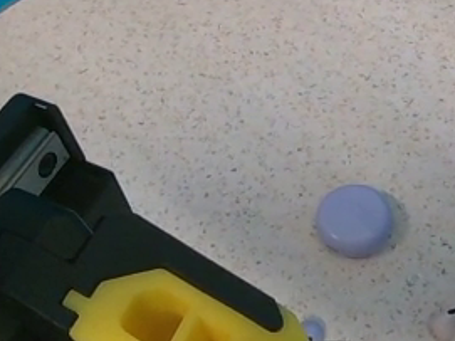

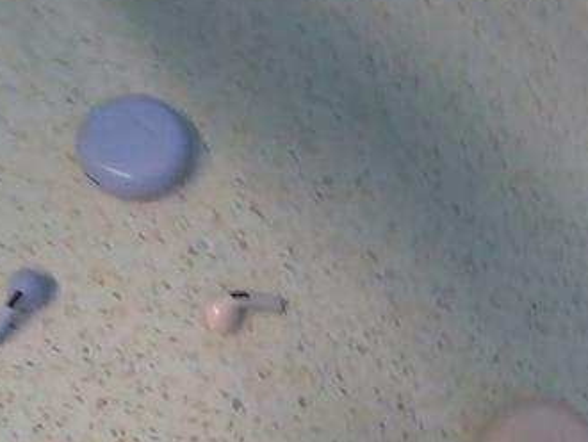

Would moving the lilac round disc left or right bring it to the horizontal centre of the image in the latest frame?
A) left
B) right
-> B)
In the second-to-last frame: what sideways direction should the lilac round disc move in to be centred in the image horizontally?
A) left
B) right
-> A)
